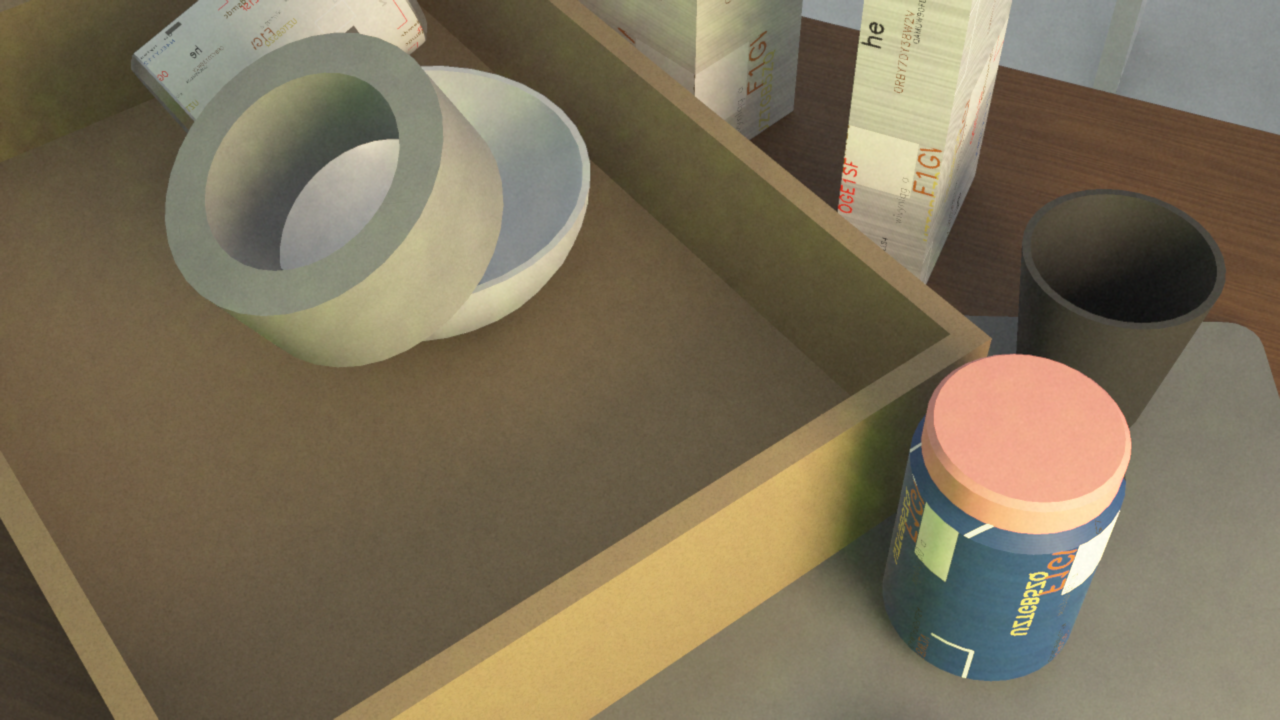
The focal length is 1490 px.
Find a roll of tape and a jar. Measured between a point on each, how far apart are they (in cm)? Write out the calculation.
Roll of tape: pixel (278, 155), depth ≈ 55.2 cm
Jar: pixel (1004, 515), depth ≈ 43.7 cm
Offset in the image plane ≈ 27.0 cm
Depth offset = 55.2 − 43.7 = 11.5 cm
Distance = √(offset in the image plane² + depth offset²) = √(27.0² + 11.5²) = 29.3 cm
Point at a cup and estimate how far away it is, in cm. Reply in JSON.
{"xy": [1117, 280], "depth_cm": 58.0}
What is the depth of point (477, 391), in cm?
59.1
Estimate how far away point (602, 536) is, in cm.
54.5
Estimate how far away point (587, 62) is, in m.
0.64
